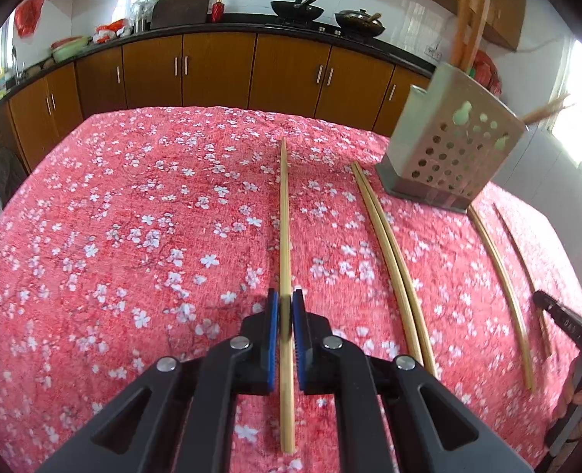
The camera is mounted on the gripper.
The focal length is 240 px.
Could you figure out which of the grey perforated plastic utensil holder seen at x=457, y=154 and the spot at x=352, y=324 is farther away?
The grey perforated plastic utensil holder seen at x=457, y=154
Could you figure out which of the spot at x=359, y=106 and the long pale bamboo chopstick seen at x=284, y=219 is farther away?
The spot at x=359, y=106
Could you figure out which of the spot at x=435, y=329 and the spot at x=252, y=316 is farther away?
The spot at x=435, y=329
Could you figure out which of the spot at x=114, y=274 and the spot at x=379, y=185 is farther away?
The spot at x=379, y=185
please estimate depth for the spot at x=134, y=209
Approx. 15 centimeters
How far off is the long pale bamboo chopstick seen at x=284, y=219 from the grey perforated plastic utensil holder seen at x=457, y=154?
Approx. 18 centimeters
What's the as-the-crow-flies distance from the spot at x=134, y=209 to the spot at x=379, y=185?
Approx. 23 centimeters
